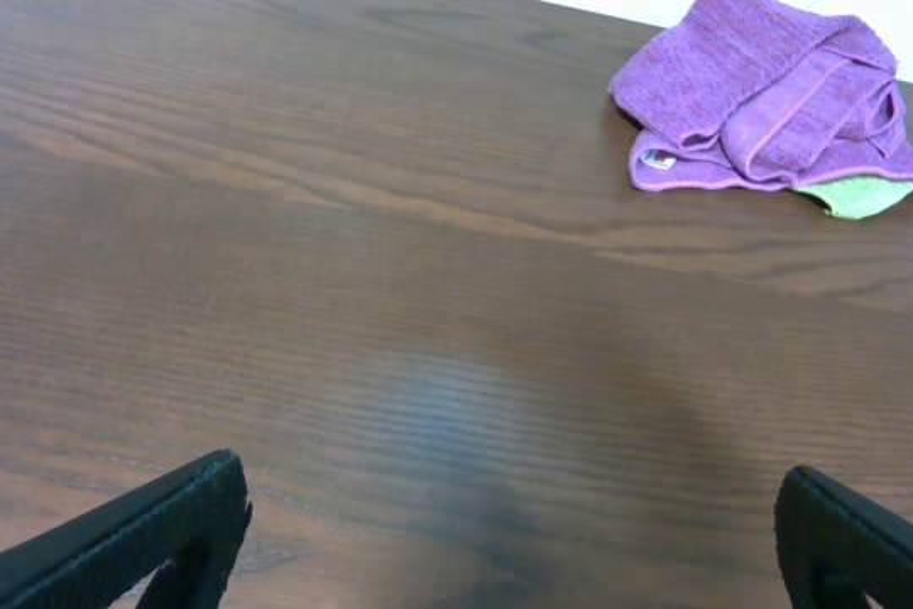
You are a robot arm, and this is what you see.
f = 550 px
Cam view up-or-down from the tool axis for the fuzzy purple fabric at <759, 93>: up
distance, fingertips to the small white tag (inches): 13
the fuzzy purple fabric left-right relation to gripper: right
end effector tip to the cloth at <858, 197> distance (inches): 15
remaining stroke from the fingertips to the fuzzy purple fabric (inches): 14
